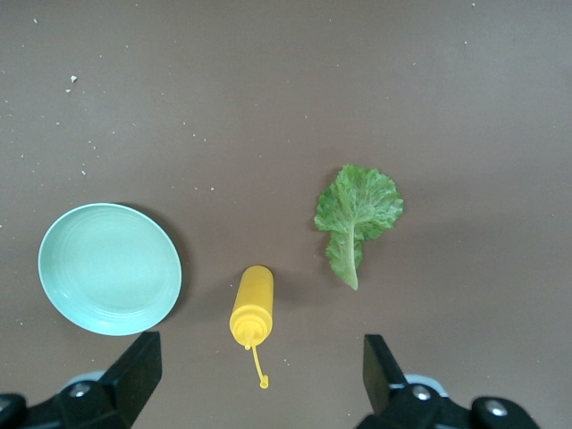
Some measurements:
If the image were rotated 180 degrees, which side of the mustard bottle at (251, 317) would the lettuce leaf be on, left or right?
=> left
If a robot asked for the rightmost of the lettuce leaf and the mustard bottle at (251, 317) picked the lettuce leaf, did it make a mistake?
=> no
